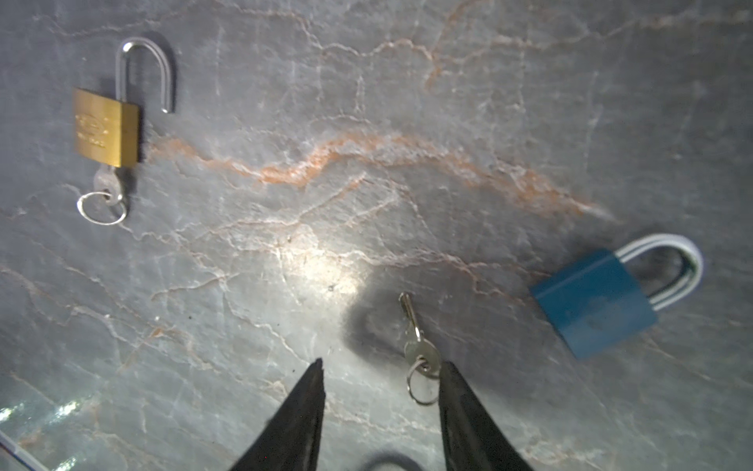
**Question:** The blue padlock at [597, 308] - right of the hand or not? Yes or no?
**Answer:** yes

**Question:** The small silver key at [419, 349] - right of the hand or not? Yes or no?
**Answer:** yes

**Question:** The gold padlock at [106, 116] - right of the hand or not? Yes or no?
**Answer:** no

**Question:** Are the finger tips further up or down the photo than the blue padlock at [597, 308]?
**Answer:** down

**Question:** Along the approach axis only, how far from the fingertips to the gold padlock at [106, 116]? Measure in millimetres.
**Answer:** approximately 50 millimetres

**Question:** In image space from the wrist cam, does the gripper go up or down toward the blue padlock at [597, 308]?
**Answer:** up

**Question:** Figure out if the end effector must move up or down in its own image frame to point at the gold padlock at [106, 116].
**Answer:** up

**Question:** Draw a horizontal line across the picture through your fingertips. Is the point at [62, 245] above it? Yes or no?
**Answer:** yes

